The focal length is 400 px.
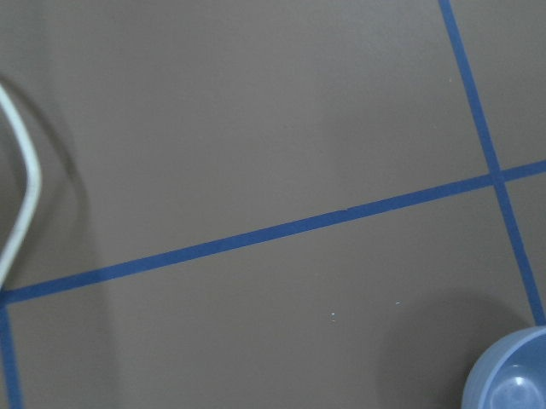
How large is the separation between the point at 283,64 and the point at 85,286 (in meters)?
0.234

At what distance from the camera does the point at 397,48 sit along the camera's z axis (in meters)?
0.337

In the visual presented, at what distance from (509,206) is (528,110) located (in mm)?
87

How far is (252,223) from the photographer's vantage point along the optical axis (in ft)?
1.022

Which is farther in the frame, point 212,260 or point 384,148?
point 384,148

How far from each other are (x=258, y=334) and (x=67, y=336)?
0.463ft

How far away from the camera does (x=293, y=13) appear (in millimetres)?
333

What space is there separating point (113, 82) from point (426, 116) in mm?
258

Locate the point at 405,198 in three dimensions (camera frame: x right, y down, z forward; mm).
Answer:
(108, -7, 323)

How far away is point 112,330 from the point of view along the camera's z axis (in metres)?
0.294

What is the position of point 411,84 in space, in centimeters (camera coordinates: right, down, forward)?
(11.7, -10.3, 33.4)

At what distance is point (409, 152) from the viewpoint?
1.076 ft

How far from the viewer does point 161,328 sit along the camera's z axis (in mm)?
298

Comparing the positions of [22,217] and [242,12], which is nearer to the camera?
[22,217]

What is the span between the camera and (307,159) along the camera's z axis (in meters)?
0.320

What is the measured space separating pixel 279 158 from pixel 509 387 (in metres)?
0.251

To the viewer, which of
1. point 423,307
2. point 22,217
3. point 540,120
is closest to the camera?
point 22,217

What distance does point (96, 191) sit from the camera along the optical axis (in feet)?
0.999

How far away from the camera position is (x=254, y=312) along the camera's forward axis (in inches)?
11.98

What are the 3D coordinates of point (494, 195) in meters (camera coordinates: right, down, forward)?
(0.184, -0.009, 0.329)

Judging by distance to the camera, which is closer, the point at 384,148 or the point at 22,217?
the point at 22,217

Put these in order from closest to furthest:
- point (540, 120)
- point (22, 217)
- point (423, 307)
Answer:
1. point (22, 217)
2. point (423, 307)
3. point (540, 120)

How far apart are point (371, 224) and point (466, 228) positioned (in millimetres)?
79
